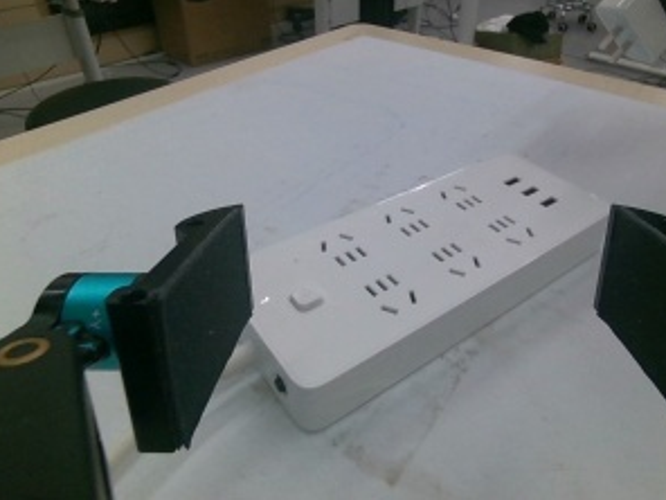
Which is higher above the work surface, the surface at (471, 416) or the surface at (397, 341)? the surface at (397, 341)
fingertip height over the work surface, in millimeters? 114 mm
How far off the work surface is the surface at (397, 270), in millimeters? 30 mm
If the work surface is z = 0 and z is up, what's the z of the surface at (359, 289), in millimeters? 30 mm
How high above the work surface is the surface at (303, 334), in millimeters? 30 mm
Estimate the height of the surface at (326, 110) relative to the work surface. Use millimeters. 0 mm
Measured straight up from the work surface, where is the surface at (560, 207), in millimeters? 30 mm
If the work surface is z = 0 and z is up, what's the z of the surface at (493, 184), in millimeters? 30 mm
